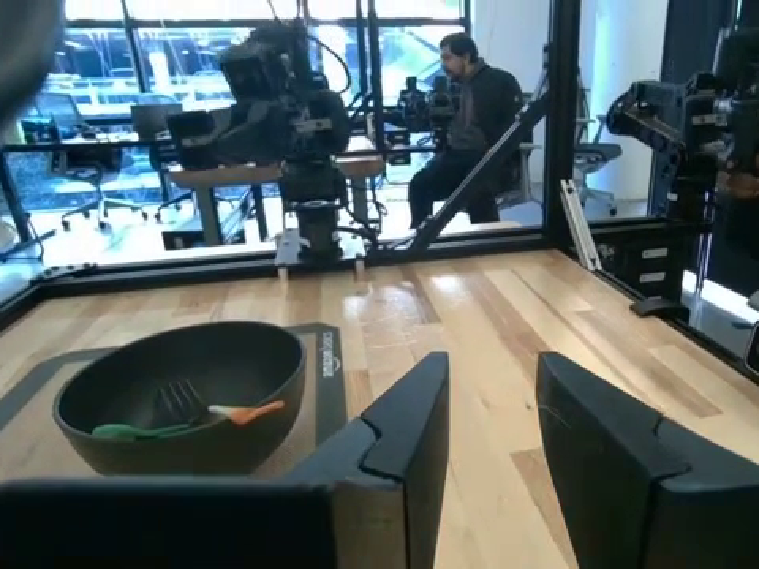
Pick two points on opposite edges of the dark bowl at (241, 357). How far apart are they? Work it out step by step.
True span ≈ 14.9 cm
Edge pixels: (56, 398), (301, 398)
Apparent span = 301 − 56 = 245 px
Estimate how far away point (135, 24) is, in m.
3.595
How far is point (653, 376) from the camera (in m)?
0.461
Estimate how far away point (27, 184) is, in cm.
353.3
